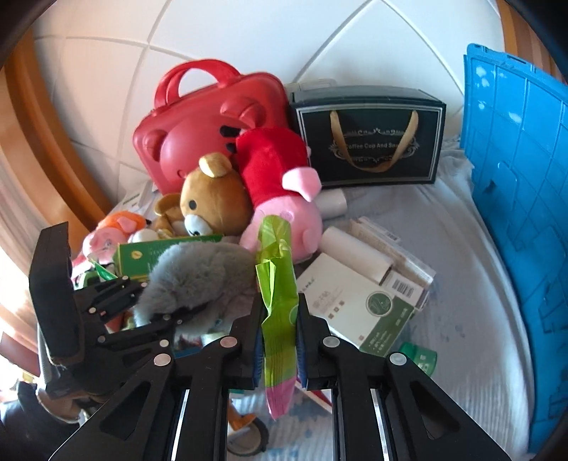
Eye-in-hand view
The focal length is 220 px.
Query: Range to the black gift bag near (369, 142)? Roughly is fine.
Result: 32 centimeters.
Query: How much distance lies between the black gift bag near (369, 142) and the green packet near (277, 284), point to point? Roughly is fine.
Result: 33 centimeters.
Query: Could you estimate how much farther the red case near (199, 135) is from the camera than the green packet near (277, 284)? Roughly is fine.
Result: 19 centimeters.
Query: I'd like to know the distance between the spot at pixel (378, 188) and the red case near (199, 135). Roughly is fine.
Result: 33 centimeters.
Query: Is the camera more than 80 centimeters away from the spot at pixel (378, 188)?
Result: Nope.
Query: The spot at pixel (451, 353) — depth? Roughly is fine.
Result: 18 centimeters.
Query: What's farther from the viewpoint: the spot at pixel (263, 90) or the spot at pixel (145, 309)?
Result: The spot at pixel (263, 90).
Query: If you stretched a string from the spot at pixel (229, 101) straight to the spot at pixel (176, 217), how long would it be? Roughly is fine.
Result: 20 centimeters.
